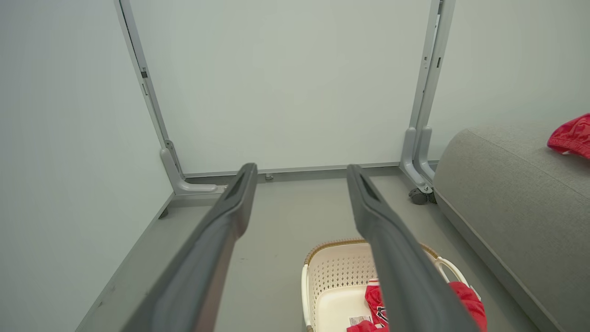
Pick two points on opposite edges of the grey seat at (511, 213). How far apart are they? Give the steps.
Real span ≈ 41.8 cm
Endpoints: (511, 123), (511, 296)
Apparent span = 296 - 123 = 173 px
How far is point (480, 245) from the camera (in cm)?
55.6
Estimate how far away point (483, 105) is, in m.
0.86
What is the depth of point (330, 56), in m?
0.76
